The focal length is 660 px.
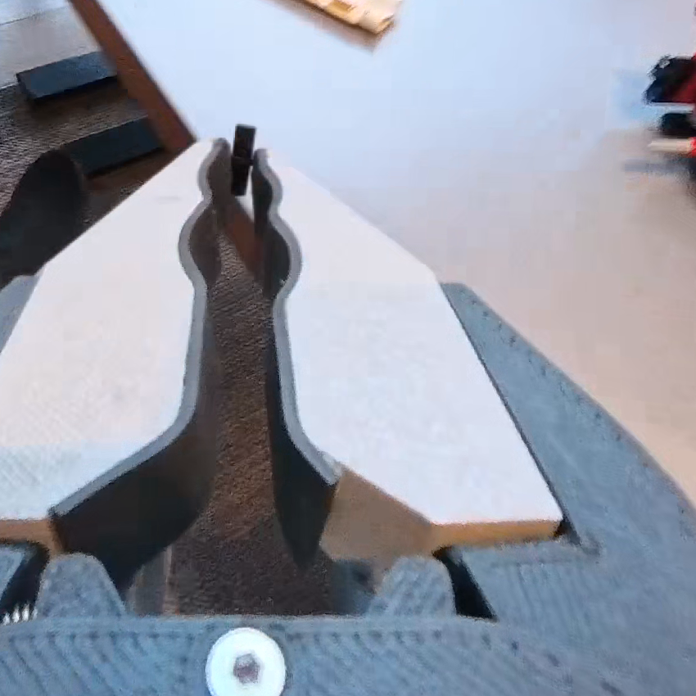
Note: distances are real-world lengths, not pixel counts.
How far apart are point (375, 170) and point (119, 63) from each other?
129 millimetres

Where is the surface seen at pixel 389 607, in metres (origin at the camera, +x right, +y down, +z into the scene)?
(0.003, 0.021, 0.064)

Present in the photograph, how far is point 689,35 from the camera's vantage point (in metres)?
0.329

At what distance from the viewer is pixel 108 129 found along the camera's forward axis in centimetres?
102.0

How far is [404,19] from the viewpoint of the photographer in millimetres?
292

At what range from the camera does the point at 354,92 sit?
264 millimetres

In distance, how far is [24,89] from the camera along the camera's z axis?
1030mm

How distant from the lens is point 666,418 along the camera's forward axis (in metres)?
0.230

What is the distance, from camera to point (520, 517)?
7.3cm

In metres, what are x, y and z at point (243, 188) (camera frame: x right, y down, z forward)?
(-0.021, -0.031, 0.123)

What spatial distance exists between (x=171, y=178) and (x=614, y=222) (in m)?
0.199

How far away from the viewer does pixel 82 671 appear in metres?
0.053

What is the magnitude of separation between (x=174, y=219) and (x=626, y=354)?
7.03 inches

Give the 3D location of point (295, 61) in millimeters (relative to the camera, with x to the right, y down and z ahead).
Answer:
(-23, -123, 264)

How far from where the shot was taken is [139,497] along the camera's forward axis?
6.9cm
